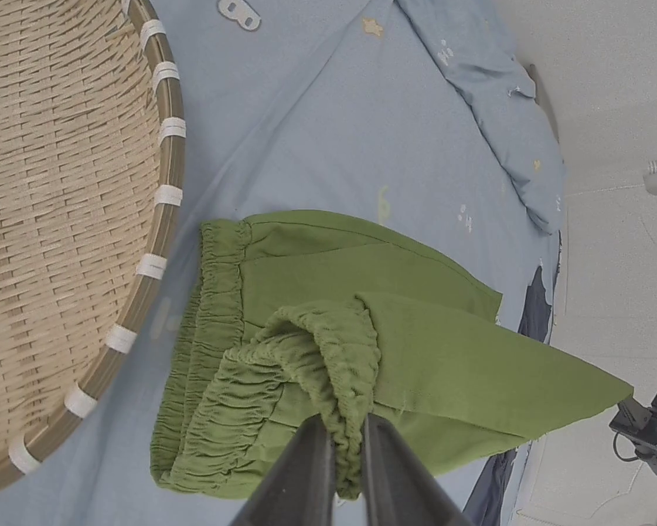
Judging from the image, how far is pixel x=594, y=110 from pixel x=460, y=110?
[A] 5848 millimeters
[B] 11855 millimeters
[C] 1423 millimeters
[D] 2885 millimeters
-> C
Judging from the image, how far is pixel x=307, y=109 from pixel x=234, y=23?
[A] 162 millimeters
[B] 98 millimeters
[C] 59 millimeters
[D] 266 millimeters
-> B
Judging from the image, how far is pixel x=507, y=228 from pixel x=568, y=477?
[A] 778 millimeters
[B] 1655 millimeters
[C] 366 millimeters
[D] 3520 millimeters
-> A
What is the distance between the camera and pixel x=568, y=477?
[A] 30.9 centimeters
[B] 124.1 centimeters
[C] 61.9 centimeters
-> C
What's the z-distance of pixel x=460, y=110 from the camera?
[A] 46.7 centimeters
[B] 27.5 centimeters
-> A
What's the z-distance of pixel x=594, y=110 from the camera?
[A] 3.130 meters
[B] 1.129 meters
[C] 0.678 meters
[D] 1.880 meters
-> B
